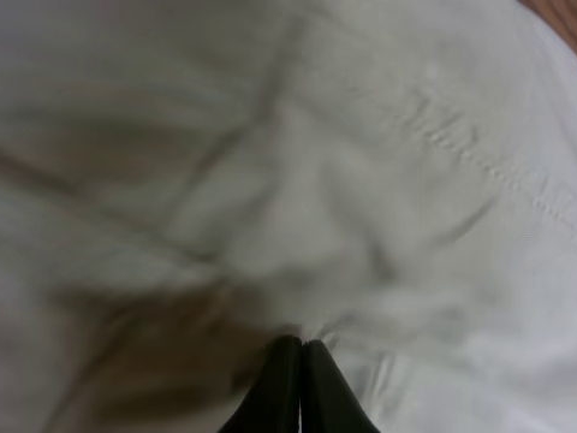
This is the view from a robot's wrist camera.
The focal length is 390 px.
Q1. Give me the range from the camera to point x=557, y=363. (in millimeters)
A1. 160

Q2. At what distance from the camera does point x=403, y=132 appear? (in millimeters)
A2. 119

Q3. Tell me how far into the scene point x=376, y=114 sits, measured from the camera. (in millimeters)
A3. 115

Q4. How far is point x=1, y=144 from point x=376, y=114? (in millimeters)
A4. 93

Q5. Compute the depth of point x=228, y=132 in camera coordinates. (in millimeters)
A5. 99

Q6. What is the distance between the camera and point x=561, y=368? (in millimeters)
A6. 162

